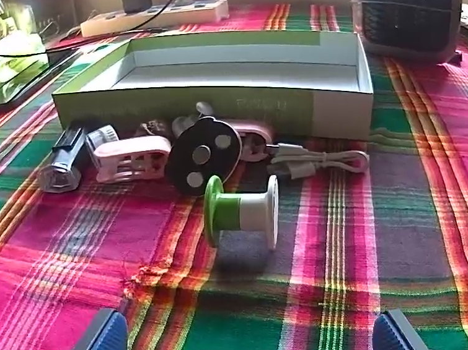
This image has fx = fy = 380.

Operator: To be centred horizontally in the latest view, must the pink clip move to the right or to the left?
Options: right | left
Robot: right
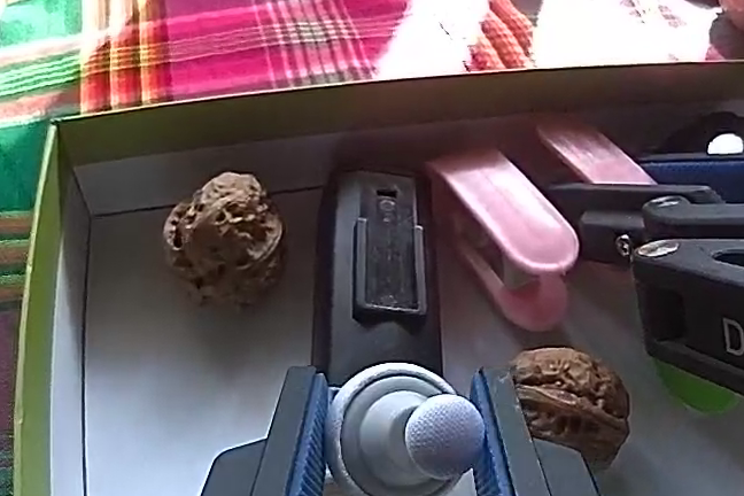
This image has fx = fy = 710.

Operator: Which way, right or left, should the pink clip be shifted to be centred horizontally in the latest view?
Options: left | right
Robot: left
